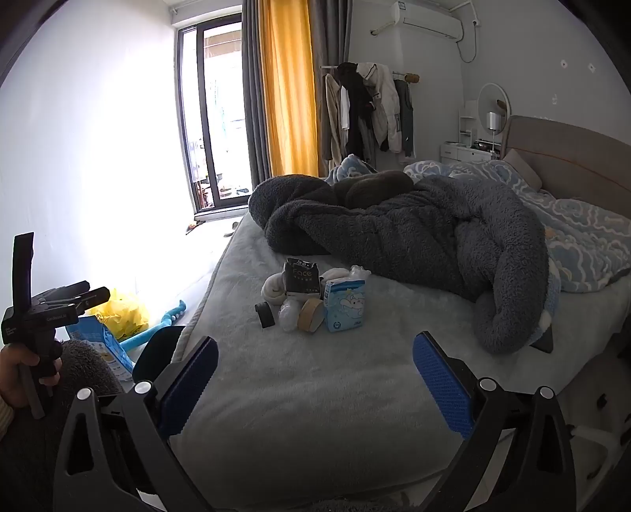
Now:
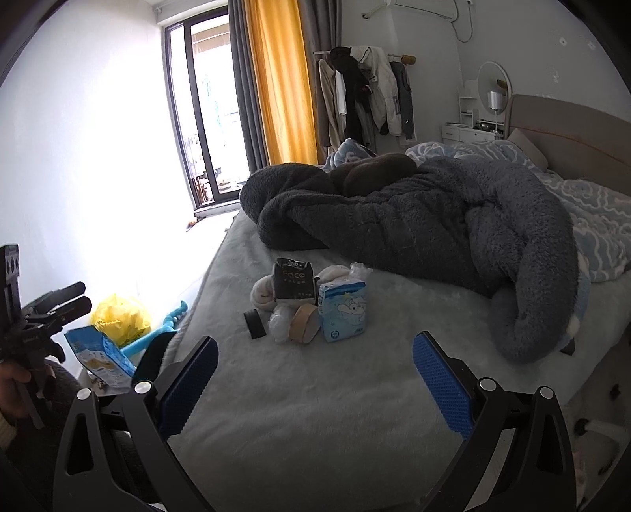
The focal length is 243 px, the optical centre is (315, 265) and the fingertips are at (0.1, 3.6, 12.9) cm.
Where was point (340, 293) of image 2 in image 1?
[343, 289]
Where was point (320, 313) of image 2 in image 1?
[325, 305]
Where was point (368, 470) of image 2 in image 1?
[367, 440]
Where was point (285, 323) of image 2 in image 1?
[294, 314]
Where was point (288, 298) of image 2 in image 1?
[297, 292]
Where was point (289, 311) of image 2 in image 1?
[297, 304]
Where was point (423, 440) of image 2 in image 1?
[414, 416]
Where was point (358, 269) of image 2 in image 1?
[358, 270]
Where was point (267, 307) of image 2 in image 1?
[276, 300]
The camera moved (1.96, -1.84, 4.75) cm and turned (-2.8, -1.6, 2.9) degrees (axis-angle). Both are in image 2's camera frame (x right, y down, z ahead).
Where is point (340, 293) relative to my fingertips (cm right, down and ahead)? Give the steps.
In image 1: (343, 289)
Lens distortion: small
Without the rotation = (343, 289) rotated by (2.8, 1.6, -2.9) degrees = (351, 276)
Disparity in y = 276 - 293 = -17 px
Pixels from centre = 276 - 265 = 11 px
Depth = (focal length · move down - pixels from centre · move ahead) / disparity = (243 · (-1.84) - 11 · 4.75) / (-17) = (-447.12 - 52.25) / (-17) = -499.37 / (-17) = 29.4 cm
Right of the camera = (x - centre x) · depth / focal length = (340 - 315) · 29.4 / 243 = 3.0 cm
Down from the camera = (y - centre y) · depth / focal length = (293 - 265) · 29.4 / 243 = 3.4 cm
Offset = (right, down, depth) - fingertips = (3.0, 3.4, 29.4) - (0.1, 3.6, 12.9) = (2.9, -0.2, 16.5) cm
Between the fingers? no
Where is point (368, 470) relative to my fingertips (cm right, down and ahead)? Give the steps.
In image 1: (367, 440)
Lens distortion: too large to triangulate
Estimated depth ≈ 15.5 cm
Right of the camera ≈ 4.8 cm
Down from the camera ≈ 18.3 cm
Offset = (right, down, depth) - fingertips = (4.8, 18.3, 15.5) - (0.1, 3.6, 12.9) = (4.7, 14.7, 2.6) cm
Between the fingers? no
